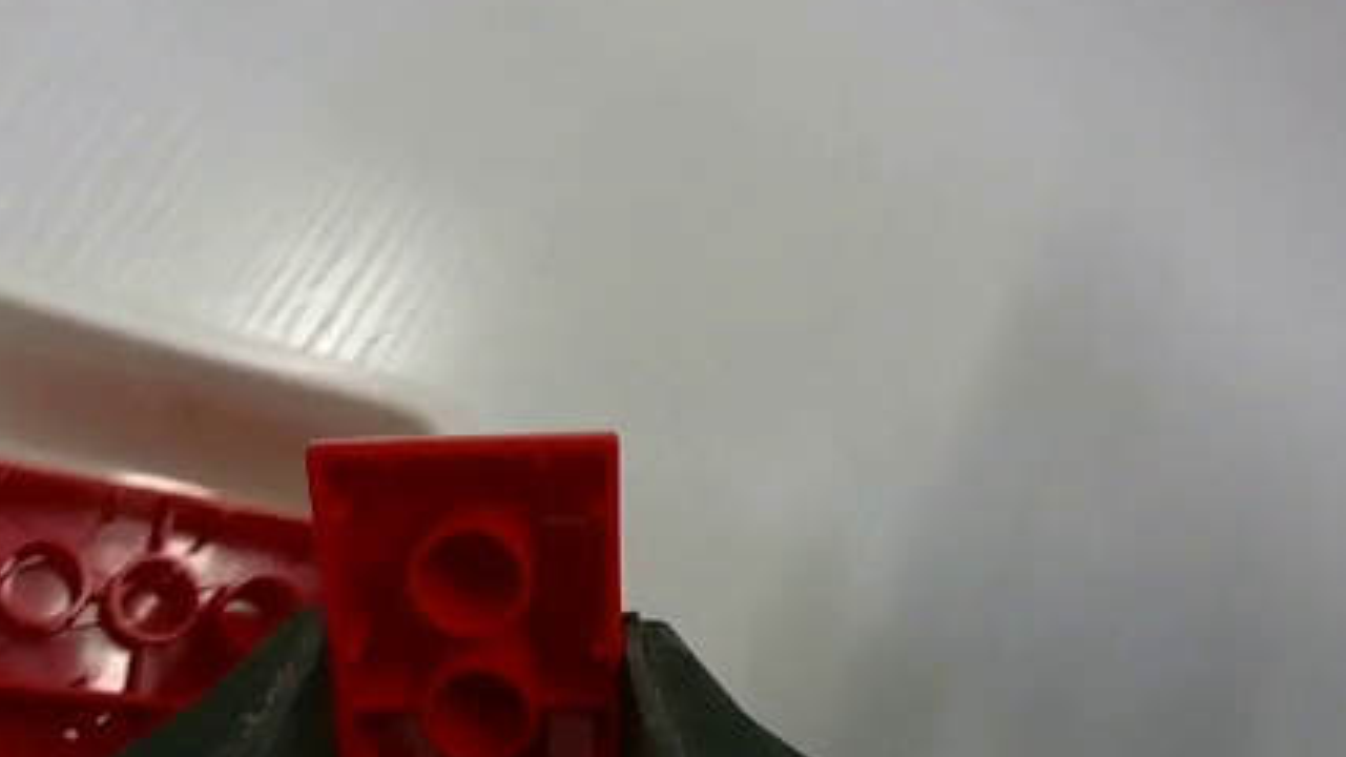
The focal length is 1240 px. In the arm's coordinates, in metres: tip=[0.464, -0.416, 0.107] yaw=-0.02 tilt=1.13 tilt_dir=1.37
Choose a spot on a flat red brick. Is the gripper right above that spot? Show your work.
Flat red brick: pixel (471, 556)
Where the gripper would land: (485, 640)
Error right in the picture ≈ -0.008 m
Error up in the picture ≈ 0.006 m
Picture right, in the arm's axes = (cos(yaw), sin(yaw)) = (cos(-0.02), sin(-0.02)) = (1.000, -0.020)
Picture up, in the arm's axes = (-sin(yaw), cos(yaw)) = (0.020, 1.000)
Move = error right * picture right + error up * picture up = -0.008 * (1.000, -0.020) + 0.006 * (0.020, 1.000) = (-0.008, 0.006) m
Goal = tip + move = (0.464, -0.416) + (-0.008, 0.006) = (0.456, -0.410) m
Distance to move = sqrt((-0.008)^2 + 0.006^2) = 0.010 m
Lined up (within 0.02 m)? 0.010 < 0.02, so yes
